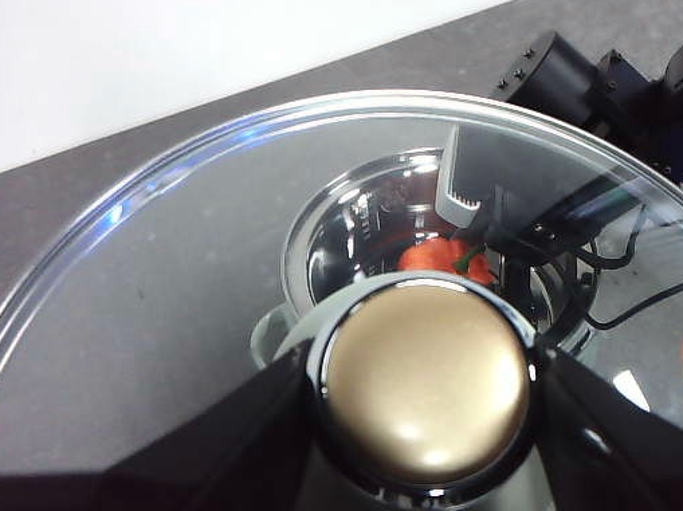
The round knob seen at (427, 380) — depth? 10.6 centimetres
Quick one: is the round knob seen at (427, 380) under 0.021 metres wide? No
